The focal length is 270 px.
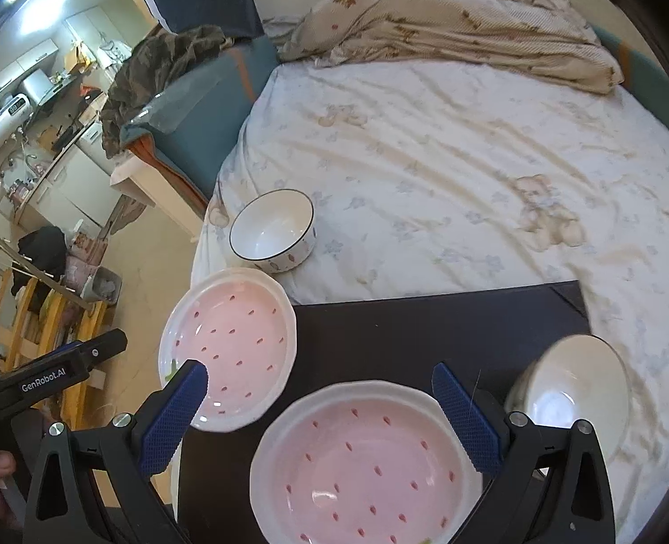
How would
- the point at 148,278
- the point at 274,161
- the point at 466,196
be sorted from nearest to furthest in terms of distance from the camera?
the point at 466,196 → the point at 274,161 → the point at 148,278

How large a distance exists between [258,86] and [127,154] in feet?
1.517

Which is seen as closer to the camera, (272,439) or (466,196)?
(272,439)

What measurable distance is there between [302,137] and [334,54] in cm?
60.3

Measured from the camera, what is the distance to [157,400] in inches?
2.76

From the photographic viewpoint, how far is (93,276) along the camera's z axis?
3.652 feet

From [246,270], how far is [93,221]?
2.379 metres

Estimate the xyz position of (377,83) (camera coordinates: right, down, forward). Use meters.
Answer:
(0.115, -0.482, 0.575)

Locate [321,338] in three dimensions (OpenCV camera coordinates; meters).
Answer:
(-0.014, 0.071, 0.288)

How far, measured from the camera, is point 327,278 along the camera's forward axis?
12.80 inches

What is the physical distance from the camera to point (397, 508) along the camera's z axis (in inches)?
6.74

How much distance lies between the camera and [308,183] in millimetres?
422

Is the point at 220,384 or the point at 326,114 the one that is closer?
the point at 220,384

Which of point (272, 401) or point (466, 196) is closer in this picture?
point (272, 401)

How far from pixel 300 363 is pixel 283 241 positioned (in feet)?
0.530

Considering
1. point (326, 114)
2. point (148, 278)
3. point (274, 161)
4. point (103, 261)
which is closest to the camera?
point (274, 161)

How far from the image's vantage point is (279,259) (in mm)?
305

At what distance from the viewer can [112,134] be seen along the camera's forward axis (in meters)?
0.493

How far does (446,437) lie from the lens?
0.598ft

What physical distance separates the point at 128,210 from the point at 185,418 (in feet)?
7.994

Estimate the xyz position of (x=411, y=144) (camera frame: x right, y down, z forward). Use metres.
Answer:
(0.127, -0.208, 0.399)

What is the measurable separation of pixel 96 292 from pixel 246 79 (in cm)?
134.5

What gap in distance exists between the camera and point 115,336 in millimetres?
150
